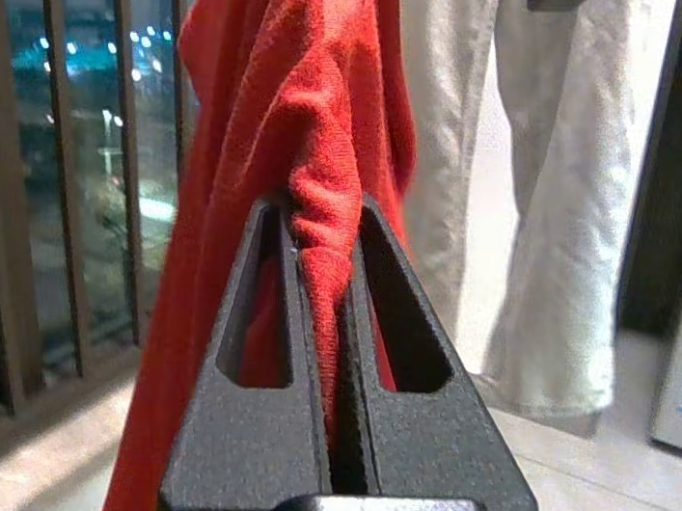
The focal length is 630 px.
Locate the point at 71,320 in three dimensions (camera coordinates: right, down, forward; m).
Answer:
(-0.452, 0.110, 1.008)

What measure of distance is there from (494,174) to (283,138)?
2.506ft

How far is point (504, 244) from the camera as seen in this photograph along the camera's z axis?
88.3cm

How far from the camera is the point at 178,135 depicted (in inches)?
46.06

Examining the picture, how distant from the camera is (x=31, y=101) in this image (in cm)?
87.0

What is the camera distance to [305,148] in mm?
123

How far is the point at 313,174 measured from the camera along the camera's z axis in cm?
12.0

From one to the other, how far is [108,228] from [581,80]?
30.22 inches

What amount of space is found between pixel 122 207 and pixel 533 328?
2.306ft

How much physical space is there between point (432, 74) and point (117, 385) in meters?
0.736

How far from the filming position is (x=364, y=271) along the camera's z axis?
0.115 meters

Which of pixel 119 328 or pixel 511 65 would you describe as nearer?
pixel 511 65

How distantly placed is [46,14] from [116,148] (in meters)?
0.254

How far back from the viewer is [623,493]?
4.435 feet

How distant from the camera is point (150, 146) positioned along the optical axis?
3.660ft

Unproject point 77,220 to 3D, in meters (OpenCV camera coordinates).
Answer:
(-0.429, -0.057, 0.972)

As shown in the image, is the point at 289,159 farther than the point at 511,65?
No

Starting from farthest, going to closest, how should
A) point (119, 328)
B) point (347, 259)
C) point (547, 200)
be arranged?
point (119, 328) → point (547, 200) → point (347, 259)

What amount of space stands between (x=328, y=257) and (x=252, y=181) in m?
0.032

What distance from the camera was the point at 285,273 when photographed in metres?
0.108

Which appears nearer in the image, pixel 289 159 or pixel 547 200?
pixel 289 159

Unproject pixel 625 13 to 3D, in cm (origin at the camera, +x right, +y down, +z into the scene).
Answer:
(28.1, -24.2, 65.7)

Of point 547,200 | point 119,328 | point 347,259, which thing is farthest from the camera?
point 119,328
